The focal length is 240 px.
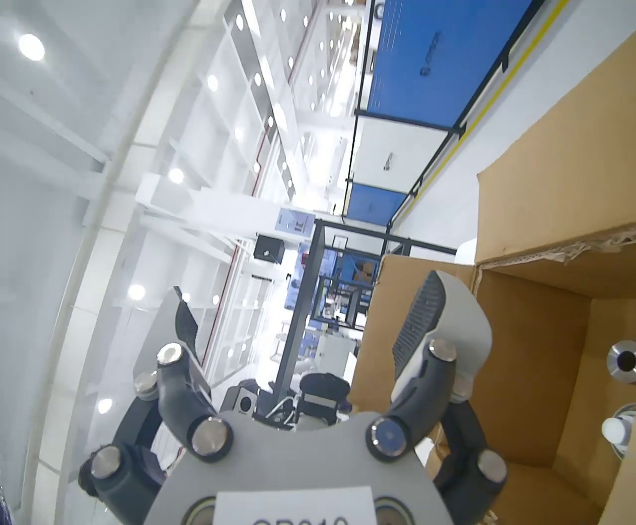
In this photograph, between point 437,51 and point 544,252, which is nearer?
point 544,252

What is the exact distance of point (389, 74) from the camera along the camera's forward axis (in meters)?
2.074

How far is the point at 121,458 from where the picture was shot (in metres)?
0.064

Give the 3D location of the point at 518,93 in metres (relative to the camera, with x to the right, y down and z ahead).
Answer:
(1.502, -1.245, 1.546)

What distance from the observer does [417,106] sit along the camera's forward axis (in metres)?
2.310

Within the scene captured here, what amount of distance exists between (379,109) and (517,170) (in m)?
2.772

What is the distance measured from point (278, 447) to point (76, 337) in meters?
3.577

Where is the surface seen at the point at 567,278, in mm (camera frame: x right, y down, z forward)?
(282, 13, 242)

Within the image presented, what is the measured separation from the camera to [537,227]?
0.196 meters

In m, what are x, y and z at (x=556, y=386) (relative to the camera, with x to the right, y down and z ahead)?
(0.310, 0.149, 0.278)

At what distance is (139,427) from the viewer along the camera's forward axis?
0.072 meters

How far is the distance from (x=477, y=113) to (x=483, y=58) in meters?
0.517

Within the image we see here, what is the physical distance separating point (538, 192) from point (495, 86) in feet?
8.742

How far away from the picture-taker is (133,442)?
0.069 meters

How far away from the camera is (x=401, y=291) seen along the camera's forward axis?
0.387m

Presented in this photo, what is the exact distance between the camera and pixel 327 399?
0.942ft

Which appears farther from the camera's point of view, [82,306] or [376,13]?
[82,306]

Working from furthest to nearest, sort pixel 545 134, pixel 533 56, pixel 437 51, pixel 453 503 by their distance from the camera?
pixel 437 51 → pixel 533 56 → pixel 545 134 → pixel 453 503

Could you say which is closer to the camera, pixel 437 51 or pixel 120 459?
pixel 120 459

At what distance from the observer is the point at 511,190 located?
23.5 centimetres

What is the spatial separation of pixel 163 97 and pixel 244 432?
3.798 metres

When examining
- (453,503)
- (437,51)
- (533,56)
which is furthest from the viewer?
(437,51)

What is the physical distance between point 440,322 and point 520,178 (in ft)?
0.821
